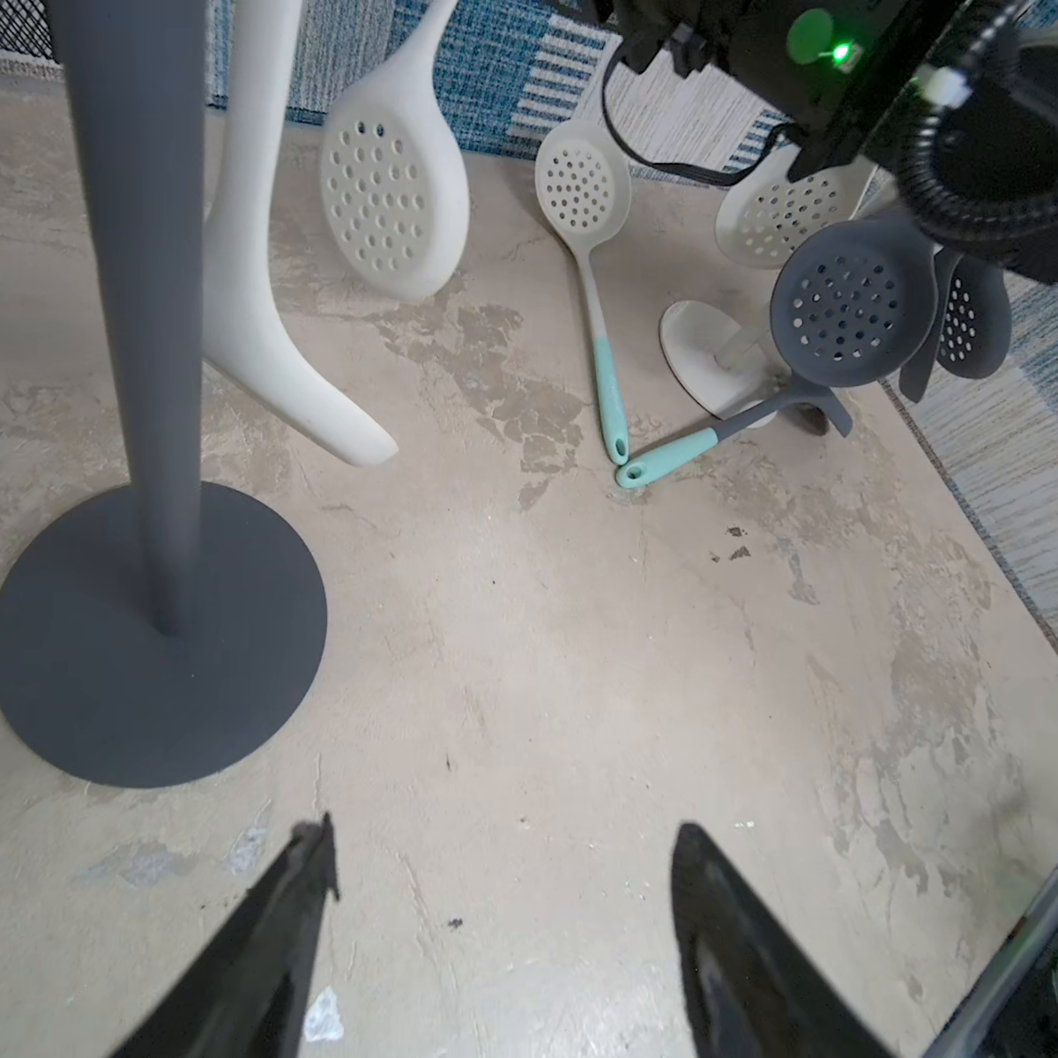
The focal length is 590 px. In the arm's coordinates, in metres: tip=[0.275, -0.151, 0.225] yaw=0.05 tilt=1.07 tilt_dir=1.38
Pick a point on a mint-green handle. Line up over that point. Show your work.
Mint-green handle: at (675, 453)
Where the gripper would land: (313, 884)
Offset right in the image: about 0.230 m
Offset up in the image: about 0.274 m
Image right, in the arm's axes = (cos(yaw), sin(yaw)) = (cos(0.05), sin(0.05)) = (0.999, 0.050)
Image up, in the arm's axes = (-sin(yaw), cos(yaw)) = (-0.050, 0.999)
Move = offset right * image right + offset up * image up = 0.230 * (0.999, 0.050) + 0.274 * (-0.050, 0.999) = (0.216, 0.285) m
Goal = tip + move = (0.275, -0.151) + (0.216, 0.285) = (0.491, 0.134) m
Distance to move = sqrt(0.216^2 + 0.285^2) = 0.358 m
Already lined up (within 0.02 m)? 0.358 >= 0.02, so no
